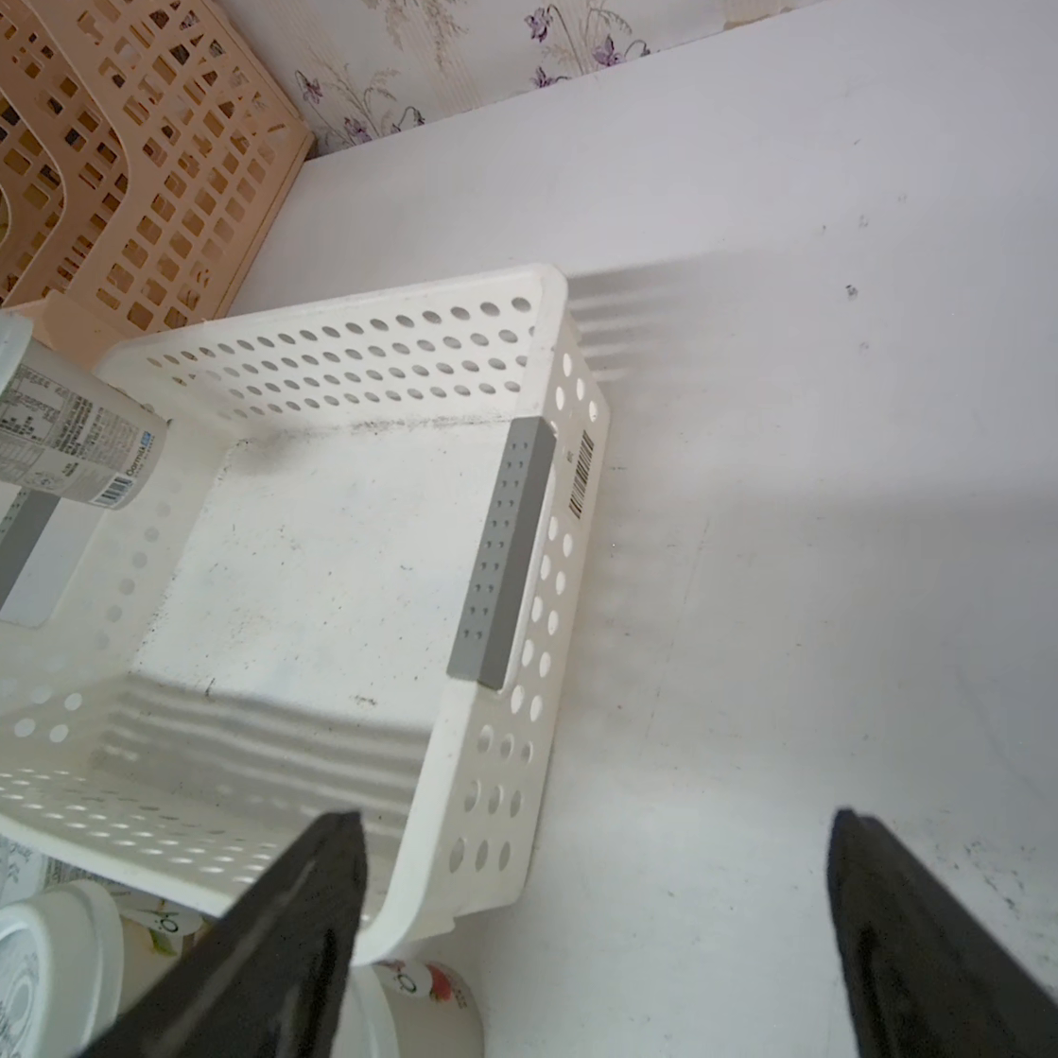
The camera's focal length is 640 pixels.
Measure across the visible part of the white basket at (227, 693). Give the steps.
True span ≈ 22.3 cm
Edge pixels: (173, 899), (375, 293)
Apparent span = √((375 - 173)² + (899 - 293)²) = 639 px
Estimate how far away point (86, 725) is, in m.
0.34
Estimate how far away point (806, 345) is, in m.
0.28
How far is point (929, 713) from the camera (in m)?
0.20
